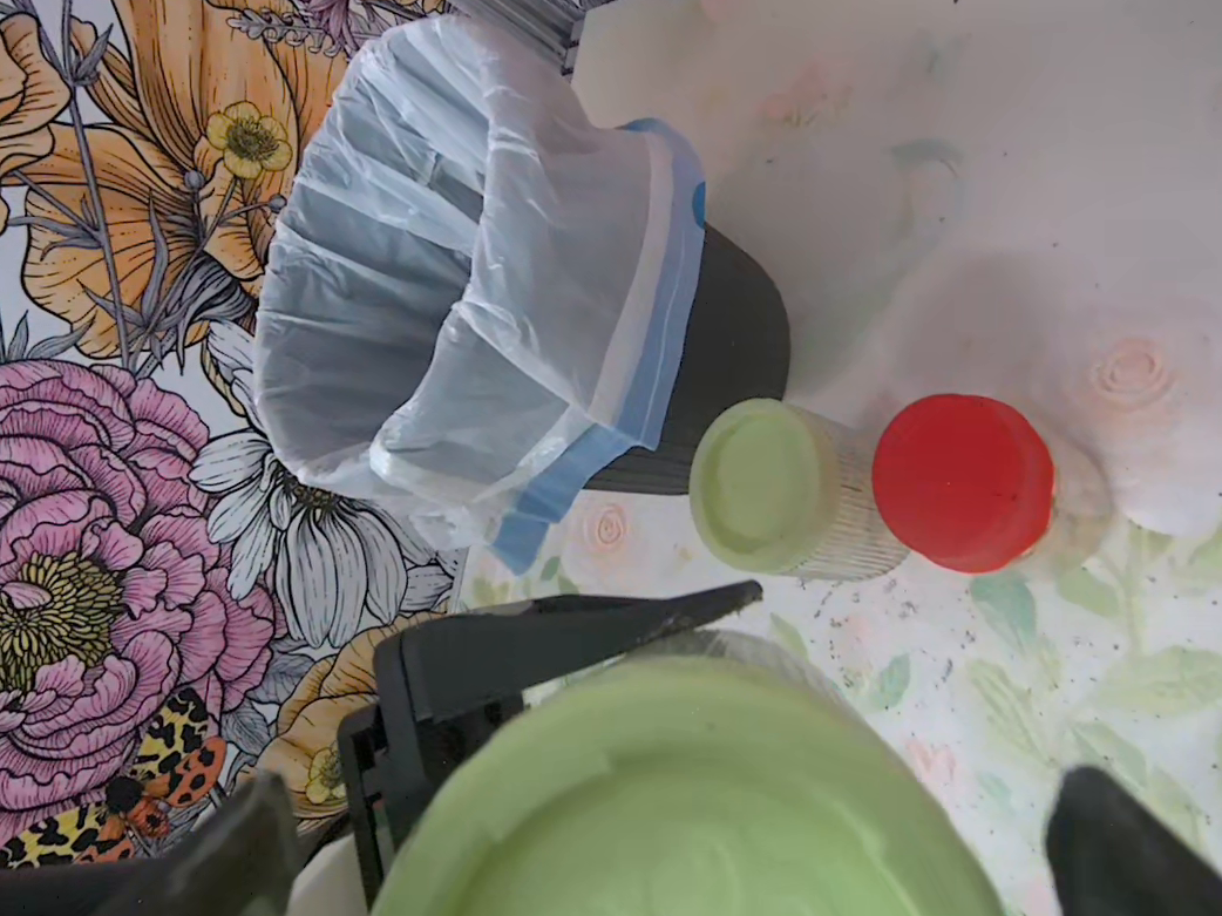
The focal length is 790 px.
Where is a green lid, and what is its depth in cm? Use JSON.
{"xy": [768, 484], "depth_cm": 38.4}
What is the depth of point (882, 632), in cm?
46.4
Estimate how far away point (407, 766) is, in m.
0.17
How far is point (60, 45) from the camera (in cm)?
55.7
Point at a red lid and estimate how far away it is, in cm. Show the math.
Pixel: (966, 480)
Edge pixels: (873, 484), (1056, 484)
Size in pixels = 1056 - 873 = 183 px
Actual size ≈ 7.3 cm
Distance = focal length * actual size / size in pixels = 790 * 7.3 / 183 = 31.5 cm
